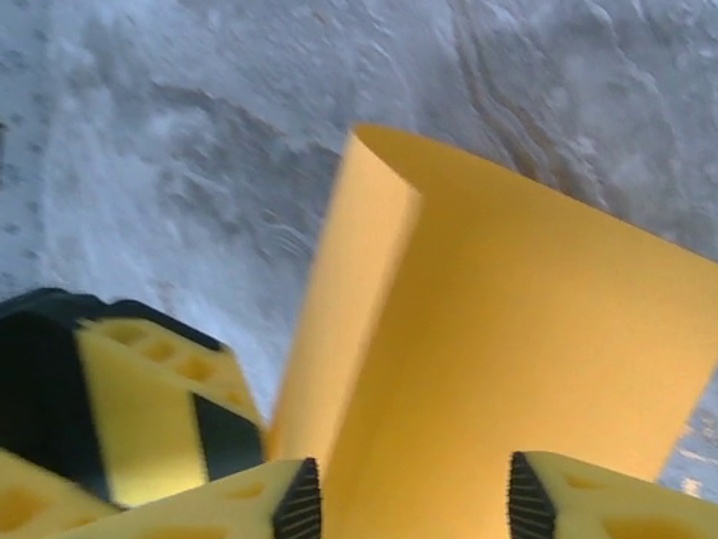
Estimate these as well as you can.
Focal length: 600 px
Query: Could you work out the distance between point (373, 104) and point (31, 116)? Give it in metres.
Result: About 0.575 metres apart.
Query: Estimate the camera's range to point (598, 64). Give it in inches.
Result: It's about 5.4 inches away.
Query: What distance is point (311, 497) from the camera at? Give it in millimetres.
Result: Point (311, 497) sits about 96 millimetres away.
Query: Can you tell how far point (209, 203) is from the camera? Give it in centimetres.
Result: Estimated at 30.9 centimetres.
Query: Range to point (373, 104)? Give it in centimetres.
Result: 20.5 centimetres, roughly.
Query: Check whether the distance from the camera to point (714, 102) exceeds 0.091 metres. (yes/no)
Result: yes
